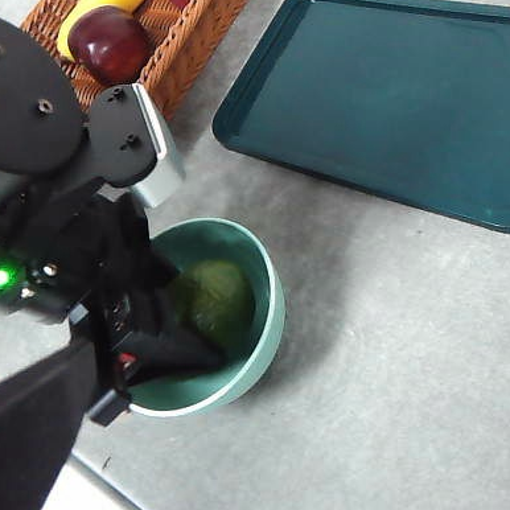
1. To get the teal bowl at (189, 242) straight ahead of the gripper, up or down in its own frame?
It's down in the gripper's frame.
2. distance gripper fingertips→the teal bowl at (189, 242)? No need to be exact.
The teal bowl at (189, 242) is 27 centimeters away.
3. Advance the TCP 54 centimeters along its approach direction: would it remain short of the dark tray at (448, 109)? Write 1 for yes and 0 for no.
0
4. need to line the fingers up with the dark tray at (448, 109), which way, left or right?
Right, I think.
